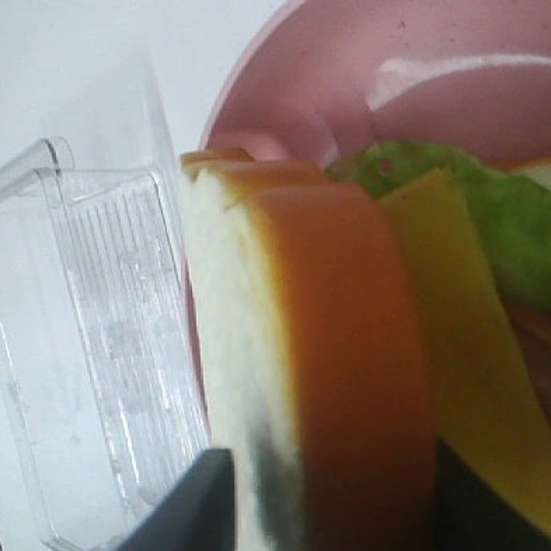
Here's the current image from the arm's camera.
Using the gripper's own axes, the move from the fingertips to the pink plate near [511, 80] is 1.9 inches right, 2.5 inches up and 2.6 inches forward.
